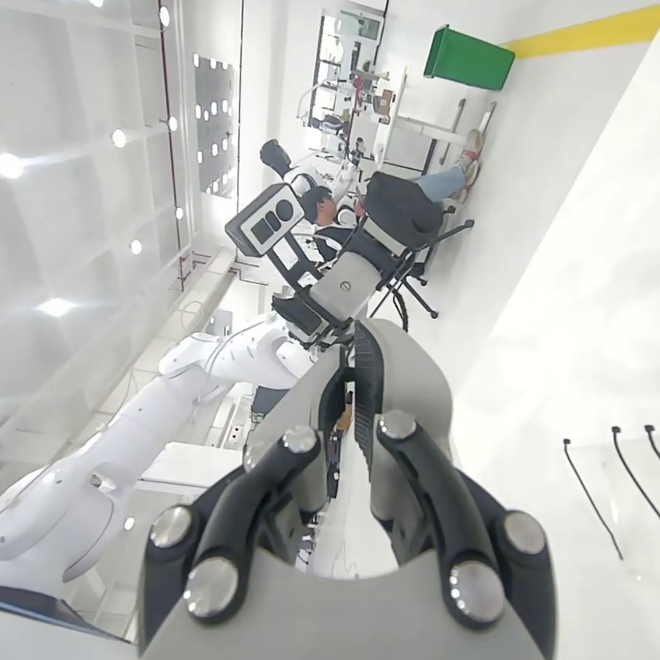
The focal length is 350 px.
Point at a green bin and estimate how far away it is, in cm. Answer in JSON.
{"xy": [464, 59], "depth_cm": 204.9}
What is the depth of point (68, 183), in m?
4.333
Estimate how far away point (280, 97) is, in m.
6.648
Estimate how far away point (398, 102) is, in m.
2.244
